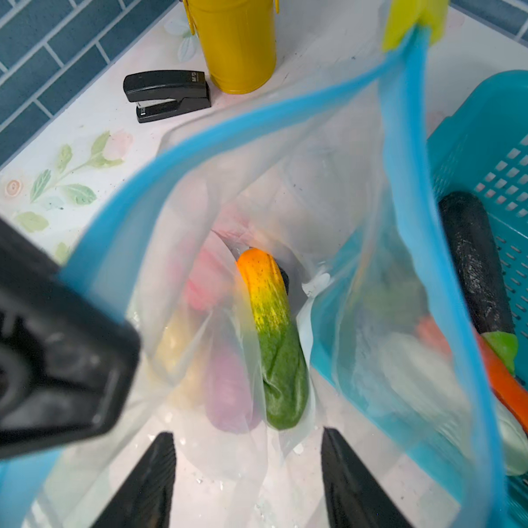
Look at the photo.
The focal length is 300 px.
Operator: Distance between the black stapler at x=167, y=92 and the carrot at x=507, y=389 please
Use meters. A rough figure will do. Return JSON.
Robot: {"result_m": 0.45}
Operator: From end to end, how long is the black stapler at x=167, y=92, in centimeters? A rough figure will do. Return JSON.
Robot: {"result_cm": 10}
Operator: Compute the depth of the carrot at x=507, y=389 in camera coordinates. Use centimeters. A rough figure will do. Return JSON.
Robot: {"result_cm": 24}
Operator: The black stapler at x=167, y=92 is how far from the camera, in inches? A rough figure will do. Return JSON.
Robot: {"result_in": 15}
